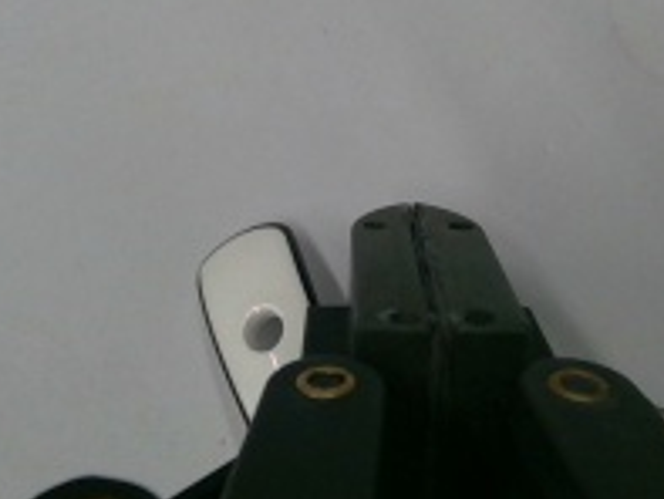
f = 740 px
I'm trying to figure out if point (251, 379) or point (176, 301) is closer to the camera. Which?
point (251, 379)

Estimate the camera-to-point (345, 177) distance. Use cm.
12.6cm

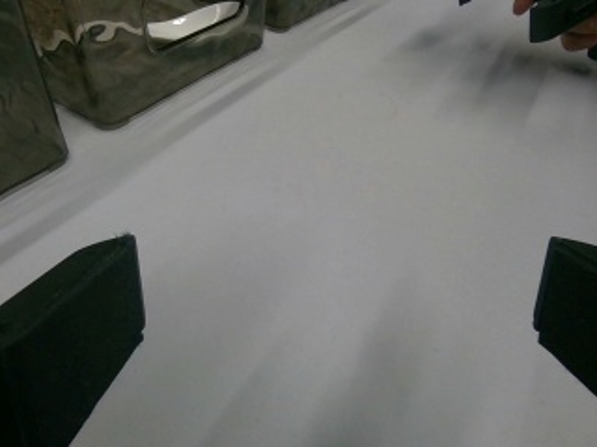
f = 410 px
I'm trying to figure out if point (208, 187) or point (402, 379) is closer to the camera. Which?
point (402, 379)

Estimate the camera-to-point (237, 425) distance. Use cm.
13.1cm

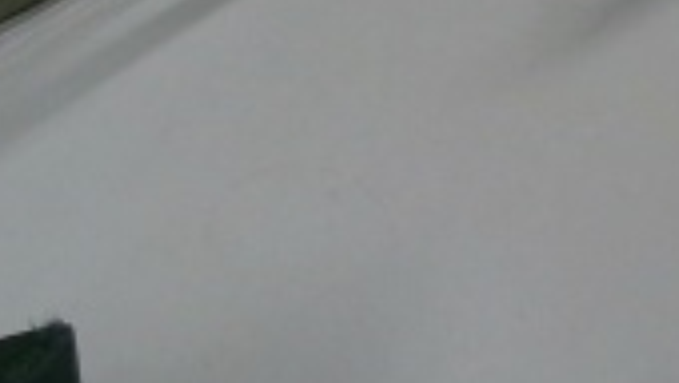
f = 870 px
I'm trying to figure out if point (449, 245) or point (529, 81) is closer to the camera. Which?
point (449, 245)

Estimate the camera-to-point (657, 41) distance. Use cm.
25.5cm

